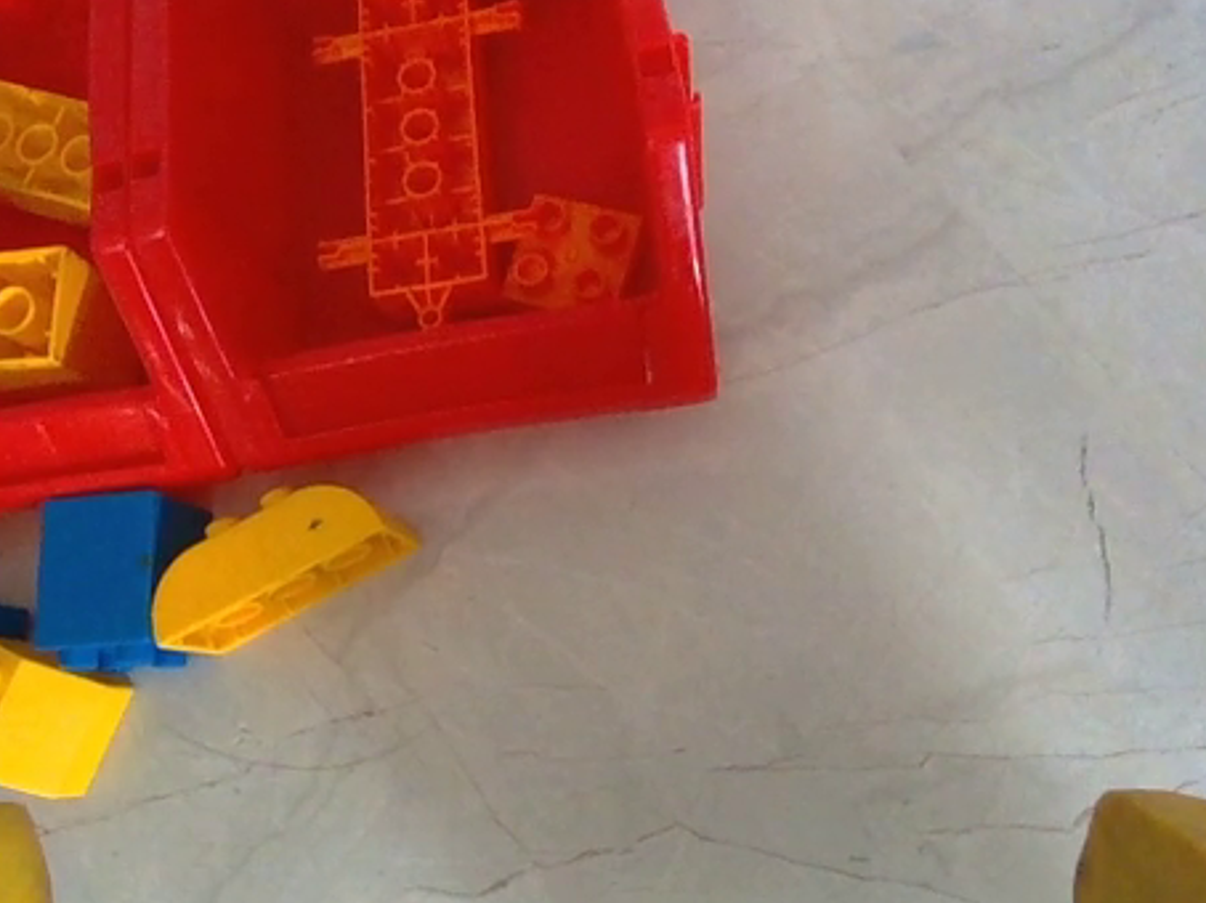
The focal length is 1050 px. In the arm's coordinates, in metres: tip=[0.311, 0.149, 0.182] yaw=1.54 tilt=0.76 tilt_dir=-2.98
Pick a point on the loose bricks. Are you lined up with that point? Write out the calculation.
Loose bricks: at (104, 567)
Going straight down, the gripper lands at: (678, 802)
Error right in the image ≈ -0.139 m
Error up in the image ≈ 0.057 m
Image right, in the arm's axes = (cos(yaw), sin(yaw)) = (cos(1.54), sin(1.54)) = (0.031, 1.000)
Image up, in the arm's axes = (-sin(yaw), cos(yaw)) = (-1.000, 0.031)
Move = error right × image right + error up × image up = -0.139 × (0.031, 1.000) + 0.057 × (-1.000, 0.031) = (-0.061, -0.137) m
New position = tip + move = (0.311, 0.149) + (-0.061, -0.137) = (0.250, 0.012) m
Length of the move = √((-0.061)² + (-0.137)²) = 0.150 m
Lined up (within 0.02 m)? 0.150 ≥ 0.02, so no
